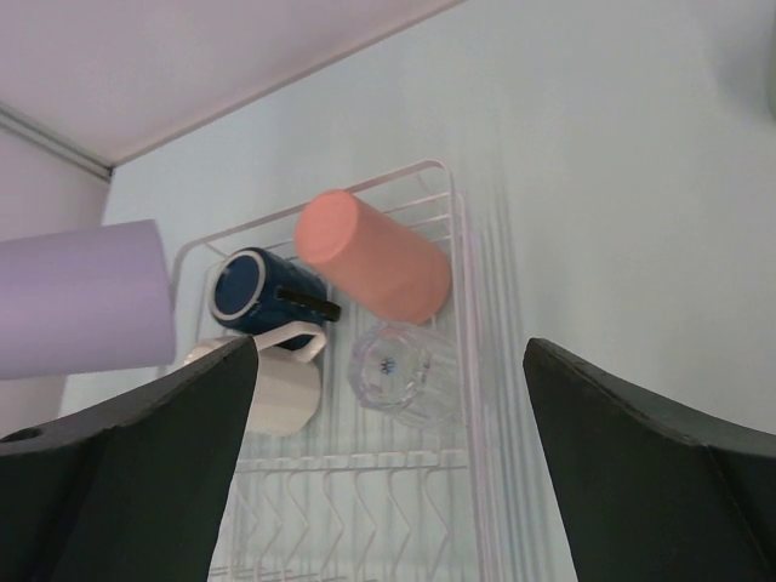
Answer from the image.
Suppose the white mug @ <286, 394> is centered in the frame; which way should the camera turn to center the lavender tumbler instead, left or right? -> left
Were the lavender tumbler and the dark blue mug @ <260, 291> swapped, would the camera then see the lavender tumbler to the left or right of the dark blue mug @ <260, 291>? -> right
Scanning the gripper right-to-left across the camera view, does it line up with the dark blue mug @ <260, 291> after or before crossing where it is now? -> after
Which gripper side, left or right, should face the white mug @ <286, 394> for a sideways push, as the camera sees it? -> left
